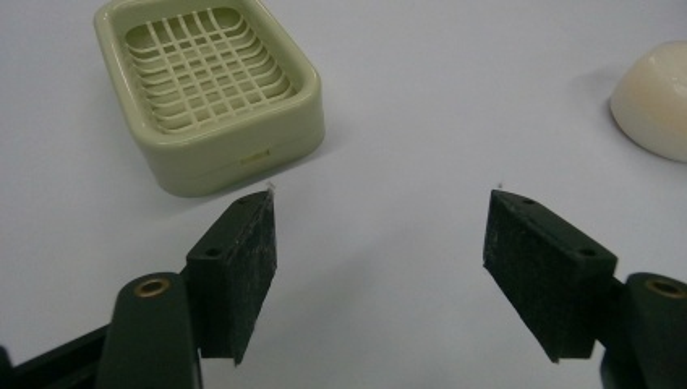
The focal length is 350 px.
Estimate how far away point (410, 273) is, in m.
0.15
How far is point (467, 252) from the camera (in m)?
0.15
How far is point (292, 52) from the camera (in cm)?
17.3
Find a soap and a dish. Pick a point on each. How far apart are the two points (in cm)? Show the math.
Soap: pixel (657, 101), depth ≈ 17.6 cm
Dish: pixel (211, 89), depth ≈ 17.8 cm
Difference across the image ≈ 22.5 cm
Depth difference = 17.8 - 17.6 = 0.2 cm
Total distance = sqrt(difference across the image^2 + depth difference^2) = sqrt(22.5^2 + 0.2^2) = 22.5 cm
